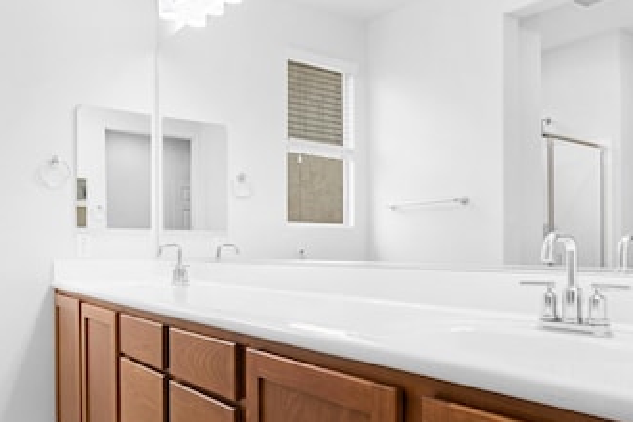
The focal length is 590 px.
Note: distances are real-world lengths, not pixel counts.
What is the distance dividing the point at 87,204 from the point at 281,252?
124cm

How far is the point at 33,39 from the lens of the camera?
2832 mm

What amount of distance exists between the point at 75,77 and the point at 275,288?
1.55 m

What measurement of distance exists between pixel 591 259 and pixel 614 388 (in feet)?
2.29

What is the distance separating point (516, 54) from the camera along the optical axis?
1461mm

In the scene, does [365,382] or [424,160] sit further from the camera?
[424,160]

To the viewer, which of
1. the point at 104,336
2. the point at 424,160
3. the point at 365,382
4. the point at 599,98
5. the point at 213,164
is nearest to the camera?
the point at 365,382

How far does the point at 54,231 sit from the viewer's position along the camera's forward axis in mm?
2821

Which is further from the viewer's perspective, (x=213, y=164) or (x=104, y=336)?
(x=213, y=164)

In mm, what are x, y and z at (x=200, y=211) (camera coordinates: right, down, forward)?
(-517, 8, 2658)

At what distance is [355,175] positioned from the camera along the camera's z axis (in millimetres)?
1844

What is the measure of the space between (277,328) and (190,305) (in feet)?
1.71

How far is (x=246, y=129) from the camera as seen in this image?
228 cm

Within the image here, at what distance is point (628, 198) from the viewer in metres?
1.21

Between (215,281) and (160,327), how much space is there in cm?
96

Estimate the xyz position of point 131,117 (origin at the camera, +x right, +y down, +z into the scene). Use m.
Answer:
(-0.94, -0.47, 3.04)

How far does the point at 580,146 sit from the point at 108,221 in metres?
2.32

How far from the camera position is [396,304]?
170 cm

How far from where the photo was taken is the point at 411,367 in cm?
85

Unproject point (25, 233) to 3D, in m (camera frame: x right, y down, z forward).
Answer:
(-1.34, 0.11, 2.75)

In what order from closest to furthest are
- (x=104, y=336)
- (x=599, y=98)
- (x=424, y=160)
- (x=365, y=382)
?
(x=365, y=382) < (x=599, y=98) < (x=424, y=160) < (x=104, y=336)

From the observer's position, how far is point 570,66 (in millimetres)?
1326

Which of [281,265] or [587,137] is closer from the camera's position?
[587,137]
